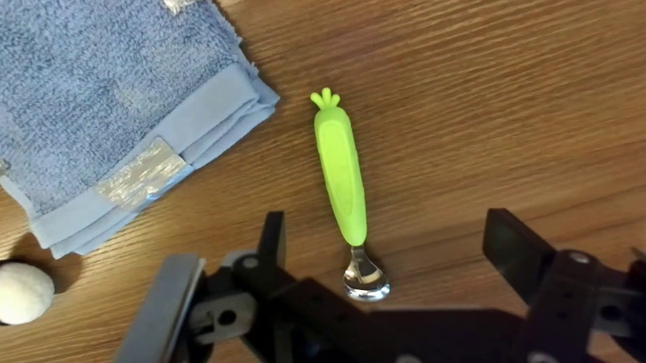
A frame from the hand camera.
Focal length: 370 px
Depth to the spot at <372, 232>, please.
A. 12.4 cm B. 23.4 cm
B. 23.4 cm
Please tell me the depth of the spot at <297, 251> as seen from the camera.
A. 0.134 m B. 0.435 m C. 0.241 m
C. 0.241 m
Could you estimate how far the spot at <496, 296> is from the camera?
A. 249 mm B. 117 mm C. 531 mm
A. 249 mm
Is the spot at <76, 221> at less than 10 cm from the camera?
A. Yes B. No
B. No
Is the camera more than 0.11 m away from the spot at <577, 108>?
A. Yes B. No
A. Yes
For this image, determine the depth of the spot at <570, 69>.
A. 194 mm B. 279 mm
A. 194 mm
